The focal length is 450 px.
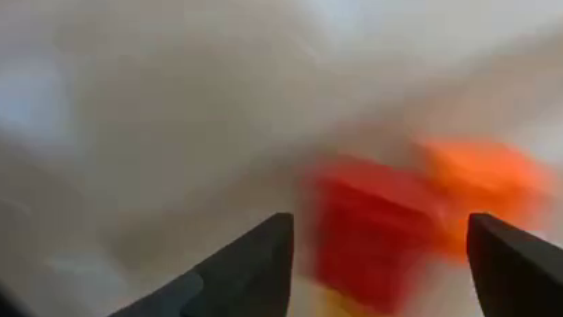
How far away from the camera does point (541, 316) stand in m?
0.07

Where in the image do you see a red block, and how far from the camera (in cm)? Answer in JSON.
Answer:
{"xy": [367, 238], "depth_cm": 14.1}

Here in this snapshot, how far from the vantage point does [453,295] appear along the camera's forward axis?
0.519 feet

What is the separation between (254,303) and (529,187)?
0.364ft

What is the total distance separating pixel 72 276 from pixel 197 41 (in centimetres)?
7.9

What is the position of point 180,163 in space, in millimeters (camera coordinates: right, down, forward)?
(-28, 2, 129)

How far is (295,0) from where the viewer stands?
0.11 metres

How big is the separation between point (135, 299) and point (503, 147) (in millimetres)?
126

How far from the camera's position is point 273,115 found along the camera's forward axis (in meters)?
0.13

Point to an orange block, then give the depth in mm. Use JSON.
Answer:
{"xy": [490, 183], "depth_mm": 139}

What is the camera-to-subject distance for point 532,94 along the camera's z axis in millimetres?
129

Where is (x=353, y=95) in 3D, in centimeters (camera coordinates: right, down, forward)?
(2.1, -1.8, 12.5)

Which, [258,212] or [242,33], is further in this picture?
[258,212]

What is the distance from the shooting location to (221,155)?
129 mm

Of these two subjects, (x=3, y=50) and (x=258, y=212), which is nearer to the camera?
(x=3, y=50)

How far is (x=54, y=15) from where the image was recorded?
0.365 feet

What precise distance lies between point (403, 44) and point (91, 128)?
0.09m

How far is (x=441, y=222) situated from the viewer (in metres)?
0.14

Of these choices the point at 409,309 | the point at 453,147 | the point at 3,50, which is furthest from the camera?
the point at 409,309
